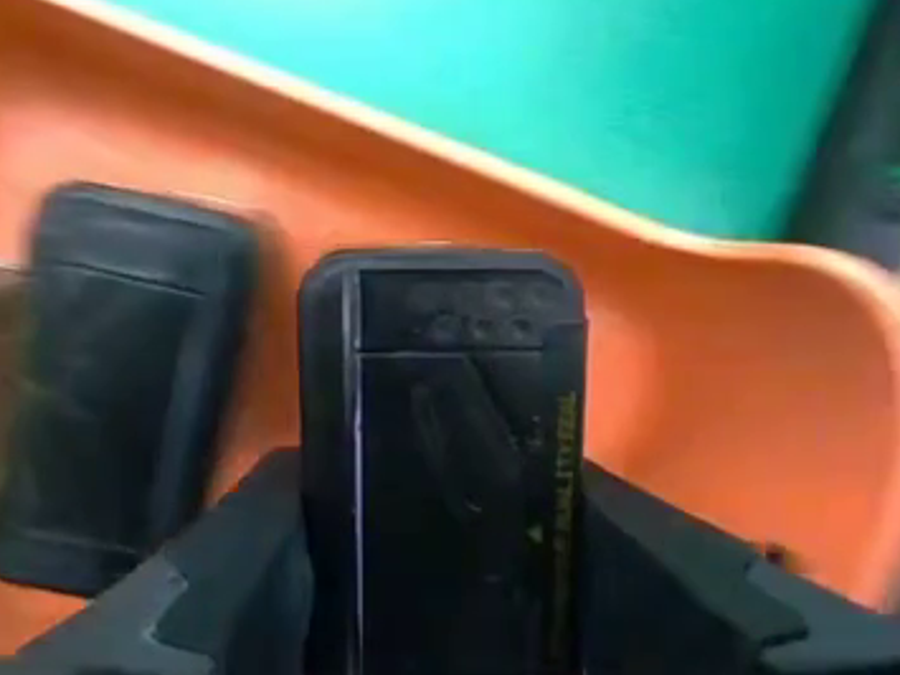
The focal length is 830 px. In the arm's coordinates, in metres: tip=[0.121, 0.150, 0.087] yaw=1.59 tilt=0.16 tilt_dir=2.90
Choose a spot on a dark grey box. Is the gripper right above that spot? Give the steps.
Dark grey box: pixel (444, 392)
Spot straight below the gripper: (428, 483)
Gap right in the picture ≈ -0.002 m
Gap up in the picture ≈ 0.018 m
Picture right, in the arm's axes = (cos(yaw), sin(yaw)) = (cos(1.59), sin(1.59)) = (-0.019, 1.000)
Picture up, in the arm's axes = (-sin(yaw), cos(yaw)) = (-1.000, -0.019)
Move = gap right * picture right + gap up * picture up = -0.002 * (-0.019, 1.000) + 0.018 * (-1.000, -0.019) = (-0.018, -0.002) m
Goal = tip + move = (0.121, 0.150) + (-0.018, -0.002) = (0.103, 0.148) m
Distance to move = sqrt((-0.018)^2 + (-0.002)^2) = 0.018 m
Lined up (within 0.02 m)? 0.018 < 0.02, so yes
